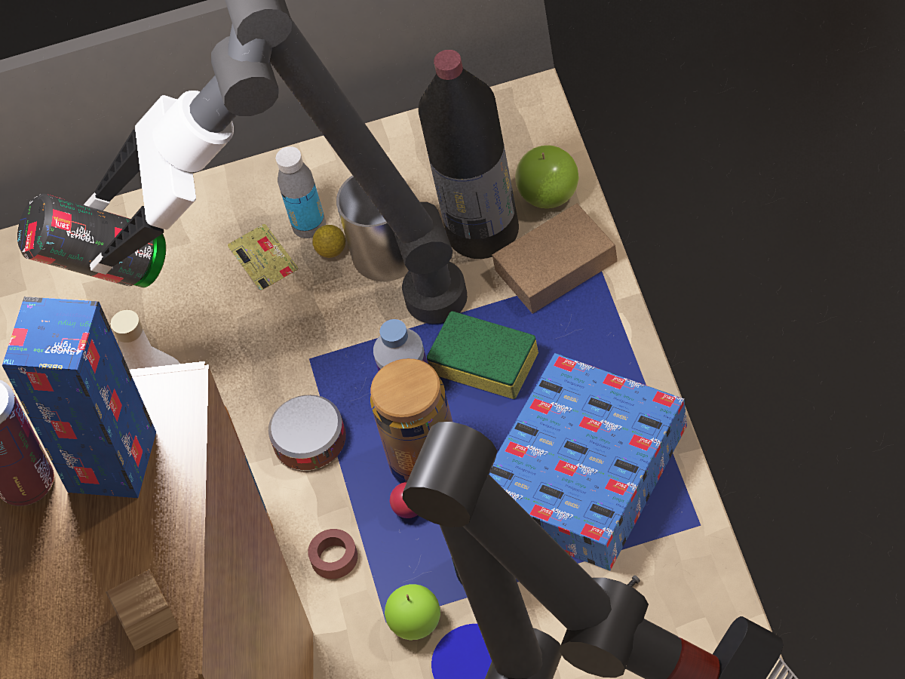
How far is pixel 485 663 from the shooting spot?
2604 mm

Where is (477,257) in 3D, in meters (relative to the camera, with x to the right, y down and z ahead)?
(0.029, -0.097, 2.911)

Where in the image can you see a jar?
[84,241]

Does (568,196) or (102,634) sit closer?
(102,634)

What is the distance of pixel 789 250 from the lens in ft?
12.809

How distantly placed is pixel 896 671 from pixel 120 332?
1.426 m

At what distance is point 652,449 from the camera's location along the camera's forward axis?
266.3 cm

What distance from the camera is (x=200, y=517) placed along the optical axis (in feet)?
7.010

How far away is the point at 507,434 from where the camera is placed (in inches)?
106.25

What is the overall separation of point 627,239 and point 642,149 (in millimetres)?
187

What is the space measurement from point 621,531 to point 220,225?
0.682 metres

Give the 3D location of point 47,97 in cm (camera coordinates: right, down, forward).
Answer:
(-49.2, -29.4, 297.0)

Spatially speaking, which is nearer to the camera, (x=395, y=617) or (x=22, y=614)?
(x=22, y=614)

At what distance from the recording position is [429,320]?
112.54 inches

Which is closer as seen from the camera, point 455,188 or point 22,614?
point 22,614

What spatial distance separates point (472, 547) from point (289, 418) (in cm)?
63.4

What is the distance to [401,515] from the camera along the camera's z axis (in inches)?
106.44

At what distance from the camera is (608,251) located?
285.6cm
